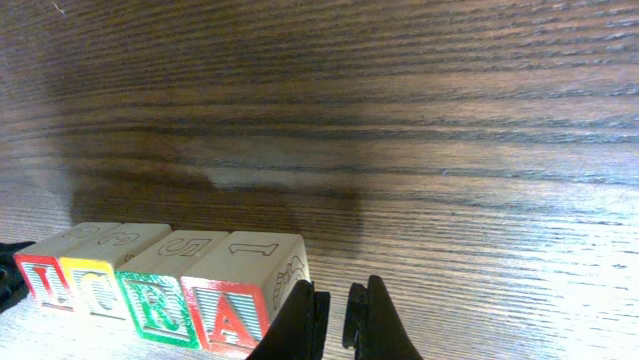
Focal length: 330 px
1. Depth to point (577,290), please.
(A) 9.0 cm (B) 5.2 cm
A
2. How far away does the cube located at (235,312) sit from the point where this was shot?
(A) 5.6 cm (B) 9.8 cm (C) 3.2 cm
B
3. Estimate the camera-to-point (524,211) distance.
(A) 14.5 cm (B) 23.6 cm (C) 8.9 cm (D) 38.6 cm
C
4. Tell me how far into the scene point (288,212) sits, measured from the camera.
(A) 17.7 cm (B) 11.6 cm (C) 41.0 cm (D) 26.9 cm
B
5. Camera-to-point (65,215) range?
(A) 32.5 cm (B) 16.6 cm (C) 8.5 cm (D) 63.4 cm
B
